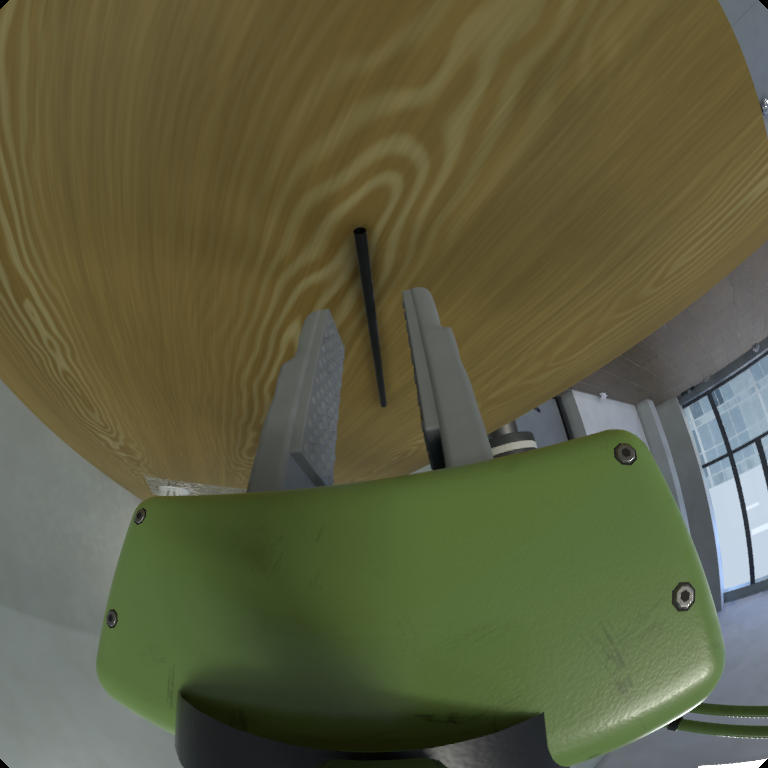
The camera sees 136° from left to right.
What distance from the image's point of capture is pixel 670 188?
0.101 meters

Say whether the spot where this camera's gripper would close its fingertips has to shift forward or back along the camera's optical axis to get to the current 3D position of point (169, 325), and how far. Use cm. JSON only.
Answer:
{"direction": "forward", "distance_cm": 2.2}

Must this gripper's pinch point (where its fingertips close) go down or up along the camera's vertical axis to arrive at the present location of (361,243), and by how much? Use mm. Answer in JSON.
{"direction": "up", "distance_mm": 26}

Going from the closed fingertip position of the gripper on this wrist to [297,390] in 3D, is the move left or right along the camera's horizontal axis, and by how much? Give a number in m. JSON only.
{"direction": "left", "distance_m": 0.019}

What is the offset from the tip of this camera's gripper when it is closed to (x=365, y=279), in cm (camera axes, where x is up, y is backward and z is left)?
(1.6, -0.9, 0.3)

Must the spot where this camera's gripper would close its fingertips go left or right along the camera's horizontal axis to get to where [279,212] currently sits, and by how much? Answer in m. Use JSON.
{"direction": "left", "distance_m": 0.038}

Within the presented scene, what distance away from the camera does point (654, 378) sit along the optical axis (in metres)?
2.359

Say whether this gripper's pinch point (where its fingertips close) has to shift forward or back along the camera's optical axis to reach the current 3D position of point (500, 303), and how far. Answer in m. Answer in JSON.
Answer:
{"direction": "forward", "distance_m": 0.042}

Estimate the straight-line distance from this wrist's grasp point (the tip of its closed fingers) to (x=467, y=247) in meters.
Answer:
0.056

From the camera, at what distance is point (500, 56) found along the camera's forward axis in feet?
0.208

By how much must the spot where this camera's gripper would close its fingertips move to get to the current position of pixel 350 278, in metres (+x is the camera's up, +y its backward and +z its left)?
(0.018, -0.014, 0.011)

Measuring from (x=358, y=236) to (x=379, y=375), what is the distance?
0.121 m

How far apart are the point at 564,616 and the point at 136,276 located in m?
0.198

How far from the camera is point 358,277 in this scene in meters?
0.156

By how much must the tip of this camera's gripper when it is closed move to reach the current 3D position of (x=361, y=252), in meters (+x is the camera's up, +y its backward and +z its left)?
(0.024, 0.006, 0.004)

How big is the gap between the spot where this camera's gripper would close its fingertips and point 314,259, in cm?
3.6

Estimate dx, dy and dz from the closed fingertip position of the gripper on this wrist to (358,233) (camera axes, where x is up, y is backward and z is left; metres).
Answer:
(0.031, 0.010, 0.006)

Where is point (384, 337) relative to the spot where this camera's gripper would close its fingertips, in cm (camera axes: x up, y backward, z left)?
(-0.5, -6.2, -0.6)

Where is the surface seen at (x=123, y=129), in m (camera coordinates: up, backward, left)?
(0.093, -0.064, 0.095)
